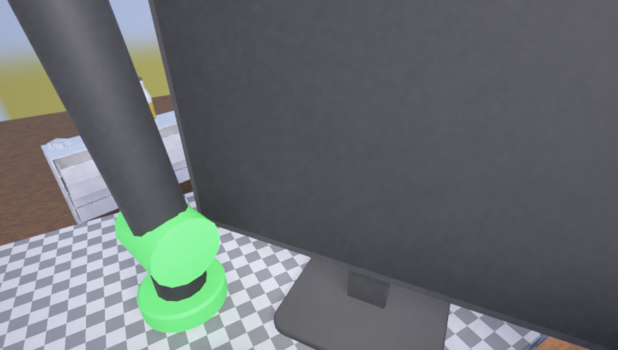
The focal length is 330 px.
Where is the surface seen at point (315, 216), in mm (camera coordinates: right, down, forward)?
(8, 54, 430)

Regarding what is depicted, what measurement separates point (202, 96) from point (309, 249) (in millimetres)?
246

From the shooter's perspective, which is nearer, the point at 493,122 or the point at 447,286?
the point at 493,122

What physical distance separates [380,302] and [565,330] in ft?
0.675

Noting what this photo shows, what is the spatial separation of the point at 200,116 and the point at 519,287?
422 mm

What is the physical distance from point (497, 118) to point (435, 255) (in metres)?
0.168

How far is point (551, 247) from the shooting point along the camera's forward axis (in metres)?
0.314

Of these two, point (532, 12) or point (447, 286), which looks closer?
point (532, 12)

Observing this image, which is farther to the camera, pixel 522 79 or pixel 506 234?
pixel 506 234

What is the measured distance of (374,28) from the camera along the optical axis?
0.961 feet

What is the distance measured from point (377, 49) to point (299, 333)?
1.170 ft

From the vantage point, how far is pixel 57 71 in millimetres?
284

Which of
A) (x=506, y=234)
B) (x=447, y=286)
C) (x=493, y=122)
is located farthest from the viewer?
(x=447, y=286)

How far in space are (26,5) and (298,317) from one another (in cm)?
43.4

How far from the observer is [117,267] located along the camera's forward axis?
1.843ft

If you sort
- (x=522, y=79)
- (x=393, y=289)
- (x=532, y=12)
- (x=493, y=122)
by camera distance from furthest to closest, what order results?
(x=393, y=289)
(x=493, y=122)
(x=522, y=79)
(x=532, y=12)

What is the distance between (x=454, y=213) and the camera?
1.119 ft

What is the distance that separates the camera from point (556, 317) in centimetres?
34.5

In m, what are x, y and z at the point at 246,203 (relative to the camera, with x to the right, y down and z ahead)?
(-0.089, 0.040, 0.476)

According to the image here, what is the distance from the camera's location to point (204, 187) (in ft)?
1.649

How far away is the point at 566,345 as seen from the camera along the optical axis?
1360mm

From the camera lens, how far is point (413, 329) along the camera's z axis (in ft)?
1.437

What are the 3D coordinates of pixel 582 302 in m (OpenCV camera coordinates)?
(0.267, 0.125, 0.325)
